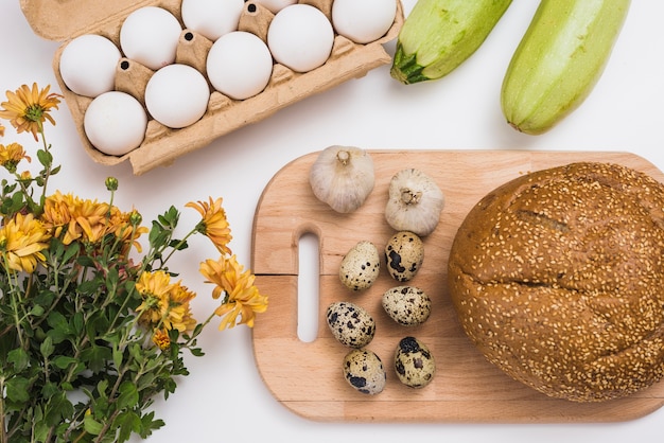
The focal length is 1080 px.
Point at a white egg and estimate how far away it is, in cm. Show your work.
Location: (239, 65)
Endpoints: (238, 31), (240, 99)
Span in pixels = sqrt((240 - 238)^2 + (99 - 31)^2) = 68 px
Real span ≈ 4.4 cm
Distance from the camera = focal length * real span / span in pixels = 1080 * 4.4 / 68 = 69.9 cm
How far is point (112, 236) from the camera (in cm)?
65.4
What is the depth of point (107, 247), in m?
0.645
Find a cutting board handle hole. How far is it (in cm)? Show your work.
Location: (308, 287)
Endpoints: (307, 342), (309, 232)
Span in pixels = sqrt((309 - 307)^2 + (342 - 232)^2) = 110 px
Real span ≈ 7.6 cm
Distance from the camera = focal length * real span / span in pixels = 1080 * 7.6 / 110 = 74.6 cm
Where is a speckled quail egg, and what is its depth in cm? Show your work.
Location: (414, 362)
Endpoints: (405, 337), (422, 387)
Span in pixels = sqrt((422 - 405)^2 + (387 - 337)^2) = 53 px
Real span ≈ 3.4 cm
Distance from the camera = focal length * real span / span in pixels = 1080 * 3.4 / 53 = 69.3 cm
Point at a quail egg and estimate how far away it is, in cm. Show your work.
Location: (406, 305)
Endpoints: (383, 297), (430, 313)
Span in pixels = sqrt((430 - 383)^2 + (313 - 297)^2) = 50 px
Real span ≈ 3.2 cm
Distance from the camera = focal length * real span / span in pixels = 1080 * 3.2 / 50 = 69.1 cm
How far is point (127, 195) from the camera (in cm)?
75.3
